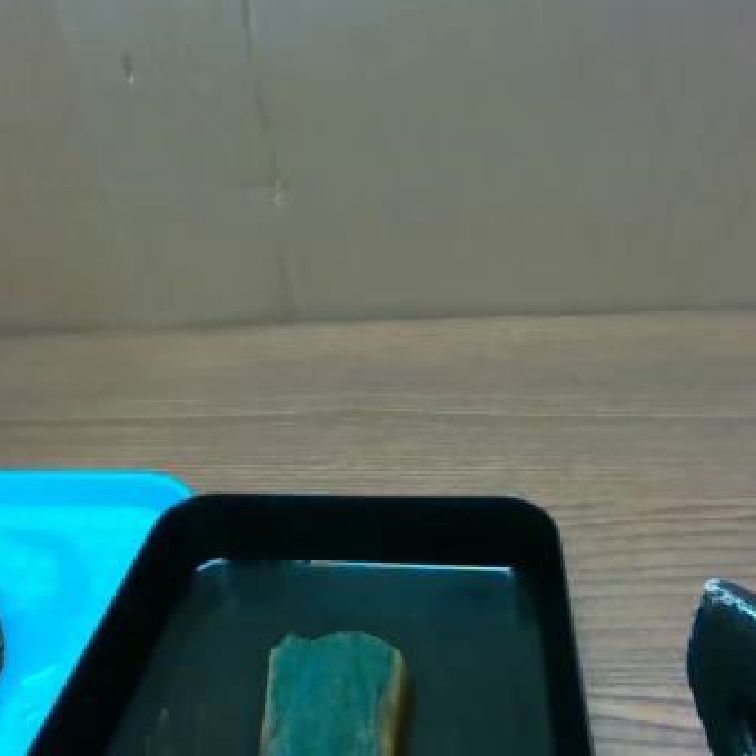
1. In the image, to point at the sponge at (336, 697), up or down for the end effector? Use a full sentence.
To aim directly at the sponge at (336, 697), the end effector must shift, in its own camera frame, down.
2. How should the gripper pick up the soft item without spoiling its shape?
Squeeze gently from its two sides
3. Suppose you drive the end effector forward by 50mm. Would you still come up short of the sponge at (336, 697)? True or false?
True.
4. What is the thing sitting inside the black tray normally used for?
Scrubbing and cleaning dishes
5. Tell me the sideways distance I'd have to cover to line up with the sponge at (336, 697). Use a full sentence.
Measured sideways from the fingers, the position of the sponge at (336, 697) is 2mm left.
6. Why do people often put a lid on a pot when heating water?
A lid keeps the heat in, so the water boils faster.
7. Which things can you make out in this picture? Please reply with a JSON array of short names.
["black tray", "sponge", "bright blue tray", "wood-grain surface", "plain grey-brown backdrop", "dark gripper tip"]
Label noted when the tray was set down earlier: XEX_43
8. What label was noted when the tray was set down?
XEX_43
